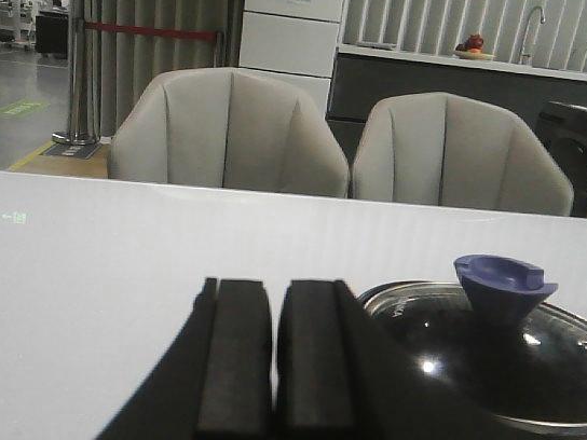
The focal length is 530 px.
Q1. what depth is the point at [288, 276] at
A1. ~60 centimeters

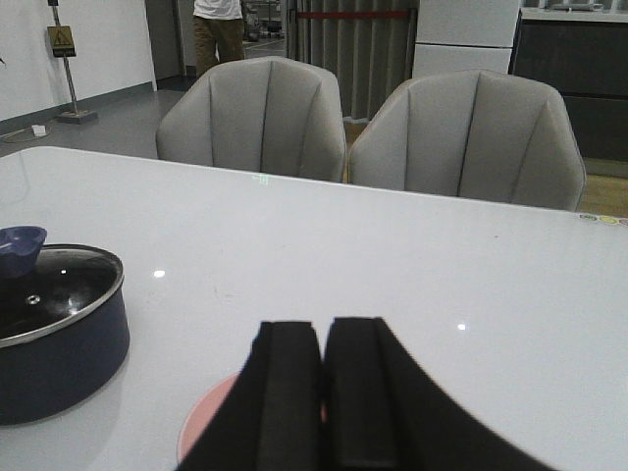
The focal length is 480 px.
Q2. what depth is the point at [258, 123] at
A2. ~120 centimeters

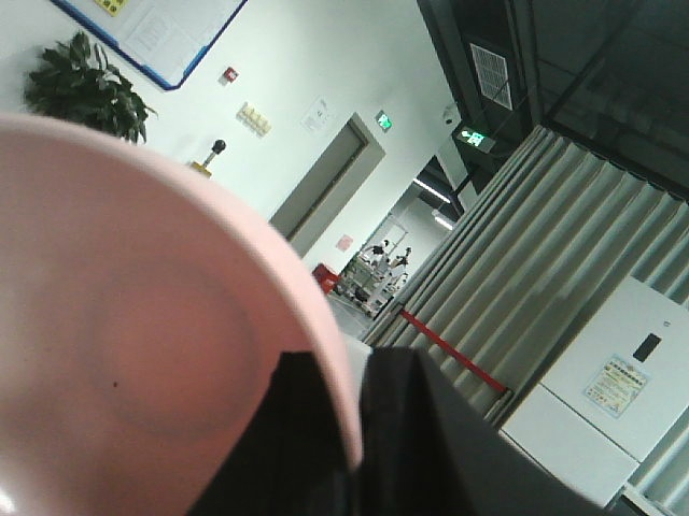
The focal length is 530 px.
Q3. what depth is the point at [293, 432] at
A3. ~8 centimeters

